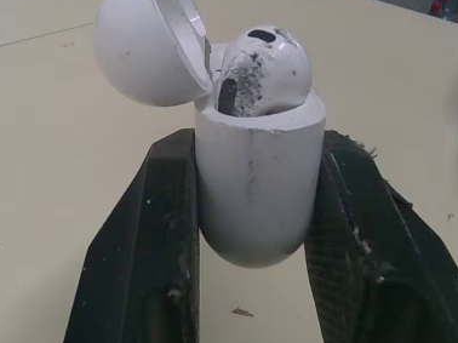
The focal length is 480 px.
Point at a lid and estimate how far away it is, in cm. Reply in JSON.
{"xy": [152, 33], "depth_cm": 6.7}
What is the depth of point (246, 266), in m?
0.080
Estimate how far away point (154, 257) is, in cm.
6.2
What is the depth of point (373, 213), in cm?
6.6
